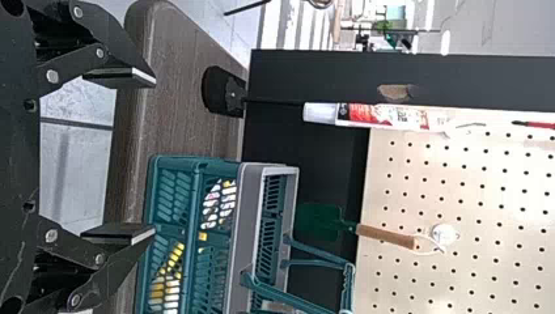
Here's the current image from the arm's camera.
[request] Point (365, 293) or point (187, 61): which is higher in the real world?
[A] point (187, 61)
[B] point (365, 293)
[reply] B
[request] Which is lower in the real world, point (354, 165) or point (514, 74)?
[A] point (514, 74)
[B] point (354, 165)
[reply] B
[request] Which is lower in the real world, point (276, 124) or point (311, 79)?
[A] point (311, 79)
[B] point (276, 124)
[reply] B
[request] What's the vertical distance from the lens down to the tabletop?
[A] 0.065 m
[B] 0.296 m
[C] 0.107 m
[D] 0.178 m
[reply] B
